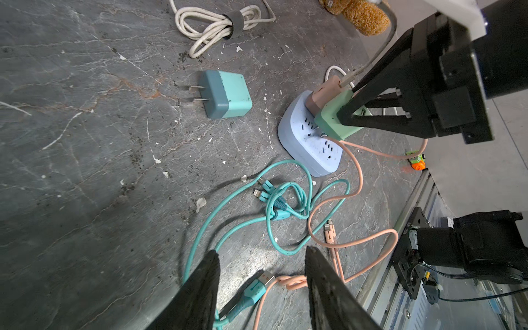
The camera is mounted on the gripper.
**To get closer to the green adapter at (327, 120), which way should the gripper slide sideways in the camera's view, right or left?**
right

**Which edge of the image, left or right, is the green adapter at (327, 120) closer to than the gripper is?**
right

